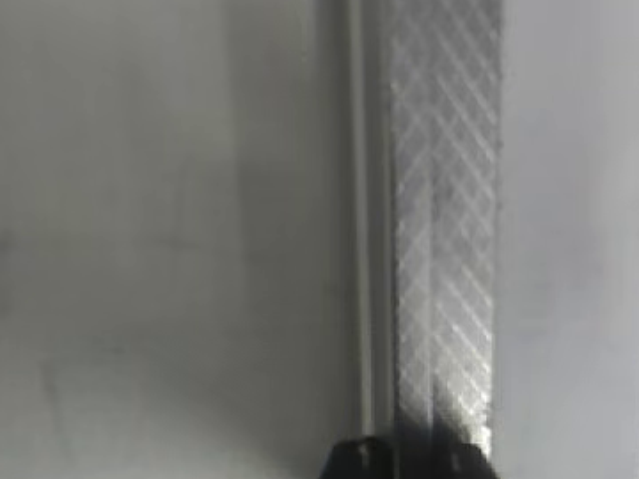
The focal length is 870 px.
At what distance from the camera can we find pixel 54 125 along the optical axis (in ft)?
0.322

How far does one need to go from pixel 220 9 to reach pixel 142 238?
28mm

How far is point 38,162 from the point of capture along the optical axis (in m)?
0.098

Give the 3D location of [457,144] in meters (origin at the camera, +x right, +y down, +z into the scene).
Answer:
(0.017, -0.011, 0.105)

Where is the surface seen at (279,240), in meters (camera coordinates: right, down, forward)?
(-0.005, 0.000, 0.108)

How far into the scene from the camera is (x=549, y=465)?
0.123 m

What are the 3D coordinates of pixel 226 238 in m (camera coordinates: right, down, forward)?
(-0.011, 0.000, 0.107)

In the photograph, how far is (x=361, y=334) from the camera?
113 millimetres

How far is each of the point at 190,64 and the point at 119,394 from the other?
41 mm

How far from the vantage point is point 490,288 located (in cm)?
11.0

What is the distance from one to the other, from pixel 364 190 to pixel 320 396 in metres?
0.028

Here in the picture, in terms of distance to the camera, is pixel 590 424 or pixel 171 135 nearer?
pixel 171 135

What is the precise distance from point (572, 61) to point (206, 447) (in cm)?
6.7

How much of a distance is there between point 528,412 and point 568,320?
0.046 feet

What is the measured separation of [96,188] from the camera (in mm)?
101

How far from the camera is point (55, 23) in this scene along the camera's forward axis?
0.313 feet

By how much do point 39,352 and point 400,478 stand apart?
4.7cm

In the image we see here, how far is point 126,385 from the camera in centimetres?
10.8

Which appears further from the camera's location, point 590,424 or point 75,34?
point 590,424

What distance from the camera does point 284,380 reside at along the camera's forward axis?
0.113 m
